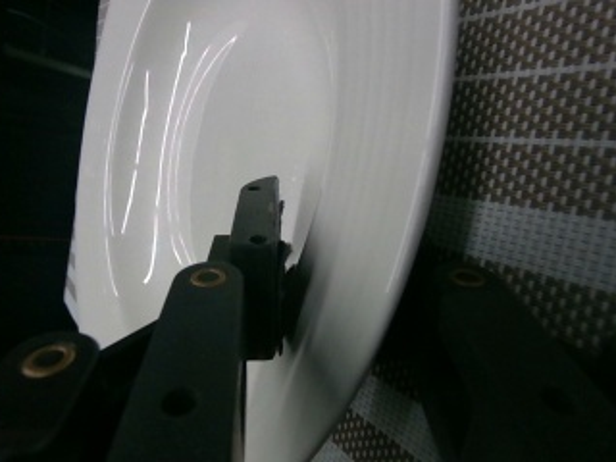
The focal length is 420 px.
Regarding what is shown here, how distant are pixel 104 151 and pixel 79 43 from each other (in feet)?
5.092

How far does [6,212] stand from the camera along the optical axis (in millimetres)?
1369

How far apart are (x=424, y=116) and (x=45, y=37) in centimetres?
171.2

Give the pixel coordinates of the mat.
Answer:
(572, 116)

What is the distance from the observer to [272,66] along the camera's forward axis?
0.140 meters

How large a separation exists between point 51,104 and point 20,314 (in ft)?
2.338

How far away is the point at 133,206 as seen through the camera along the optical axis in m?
0.203

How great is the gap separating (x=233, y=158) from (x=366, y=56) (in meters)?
0.100

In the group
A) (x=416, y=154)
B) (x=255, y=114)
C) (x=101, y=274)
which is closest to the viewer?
(x=416, y=154)

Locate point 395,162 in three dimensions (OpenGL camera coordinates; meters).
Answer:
(0.014, 0.011, -0.069)

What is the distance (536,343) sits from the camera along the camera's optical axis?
0.060 m

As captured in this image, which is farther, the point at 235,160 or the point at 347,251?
the point at 235,160

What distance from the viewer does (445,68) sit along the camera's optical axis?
0.214 feet

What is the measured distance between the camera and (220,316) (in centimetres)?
6.5

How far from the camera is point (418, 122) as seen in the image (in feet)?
0.217

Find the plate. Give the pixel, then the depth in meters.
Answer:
[264,145], 0.148 meters

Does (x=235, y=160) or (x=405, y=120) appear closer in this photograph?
(x=405, y=120)

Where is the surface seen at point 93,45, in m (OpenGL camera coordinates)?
(-0.773, 0.670, -1.458)

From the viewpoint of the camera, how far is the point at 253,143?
0.156m
